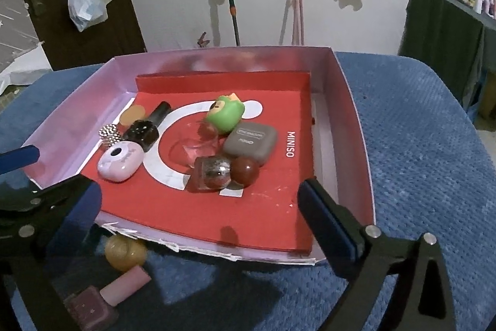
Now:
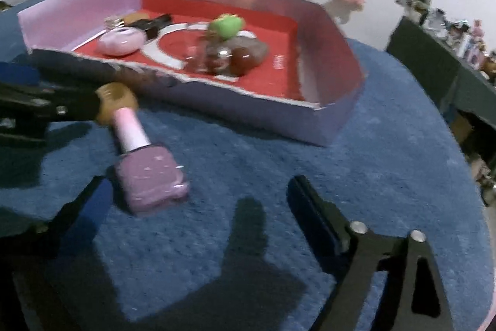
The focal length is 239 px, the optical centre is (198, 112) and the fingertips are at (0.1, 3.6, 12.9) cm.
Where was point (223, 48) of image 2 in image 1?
[223, 161]
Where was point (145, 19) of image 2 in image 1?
[140, 120]
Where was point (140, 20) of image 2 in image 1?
[135, 123]
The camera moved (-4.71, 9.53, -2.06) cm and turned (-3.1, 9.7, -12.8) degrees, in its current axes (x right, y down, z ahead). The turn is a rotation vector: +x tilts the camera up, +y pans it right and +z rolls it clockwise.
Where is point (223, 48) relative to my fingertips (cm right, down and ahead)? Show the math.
Same point in image 1: (223, 161)
Lens distortion: small
Corrected for the turn = (223, 161) rotated by (3.1, -9.7, 12.8) degrees = (173, 148)
Parallax in y = 148 - 48 = 100 px
Pixels from centre = 148 - 112 = 36 px
Depth = (focal length * move down - pixels from centre * move ahead) / parallax = (239 * 9.53 - 36 * (-2.06)) / 100 = (2277.67 - (-74.16)) / 100 = 2351.83 / 100 = 23.5 cm
Right of the camera ~ 2.6 cm
Down from the camera ~ -6.6 cm
From the fingertips = (right, down, depth) - fingertips = (2.6, -6.6, 23.5) - (0.1, 3.6, 12.9) = (2.5, -10.2, 10.6) cm
Between the fingers? no
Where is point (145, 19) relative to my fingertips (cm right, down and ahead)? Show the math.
Same point in image 1: (140, 120)
Lens distortion: too large to triangulate
Estimated depth ~ 30.3 cm
Right of the camera ~ -7.3 cm
Down from the camera ~ -12.8 cm
From the fingertips = (right, down, depth) - fingertips = (-7.3, -12.8, 30.3) - (0.1, 3.6, 12.9) = (-7.4, -16.4, 17.4) cm
Between the fingers? no
